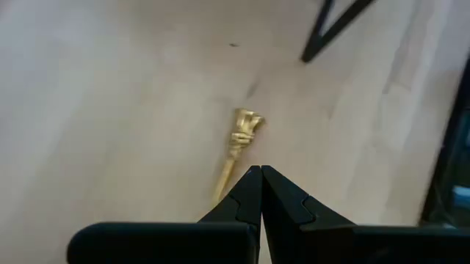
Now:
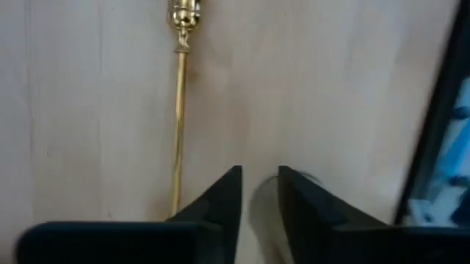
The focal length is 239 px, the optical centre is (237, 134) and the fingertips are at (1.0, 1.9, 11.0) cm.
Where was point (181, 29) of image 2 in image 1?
[236, 145]
